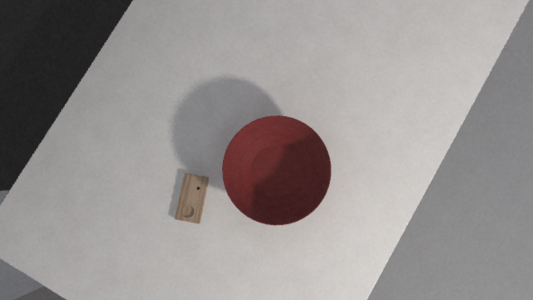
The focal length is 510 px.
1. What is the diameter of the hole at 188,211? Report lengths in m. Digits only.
0.02
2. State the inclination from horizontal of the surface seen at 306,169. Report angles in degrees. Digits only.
46
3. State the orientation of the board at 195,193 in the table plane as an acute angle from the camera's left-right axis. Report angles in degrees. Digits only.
79
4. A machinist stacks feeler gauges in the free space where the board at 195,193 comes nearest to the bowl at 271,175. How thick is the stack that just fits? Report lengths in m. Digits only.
0.06
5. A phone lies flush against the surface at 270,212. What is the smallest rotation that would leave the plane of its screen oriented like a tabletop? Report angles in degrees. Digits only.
55
